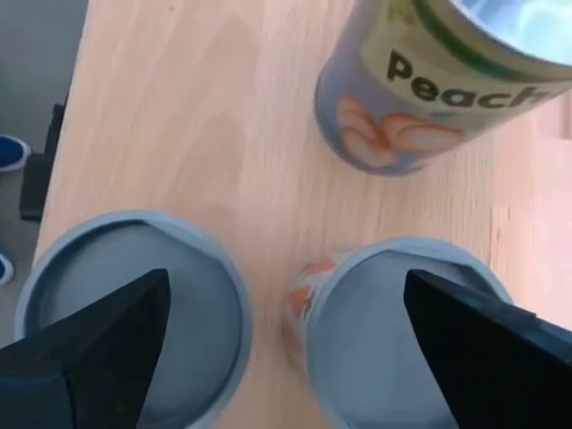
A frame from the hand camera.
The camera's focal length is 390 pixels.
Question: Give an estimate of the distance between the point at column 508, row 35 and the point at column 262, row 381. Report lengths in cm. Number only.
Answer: 14.4

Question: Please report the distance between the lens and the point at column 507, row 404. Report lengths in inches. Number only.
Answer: 2.9

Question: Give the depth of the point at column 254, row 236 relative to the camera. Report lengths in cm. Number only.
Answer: 16.8

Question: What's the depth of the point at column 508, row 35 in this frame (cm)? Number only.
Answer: 8.3

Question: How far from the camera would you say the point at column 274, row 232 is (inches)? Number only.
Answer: 6.7

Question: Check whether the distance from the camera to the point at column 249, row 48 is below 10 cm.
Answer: no

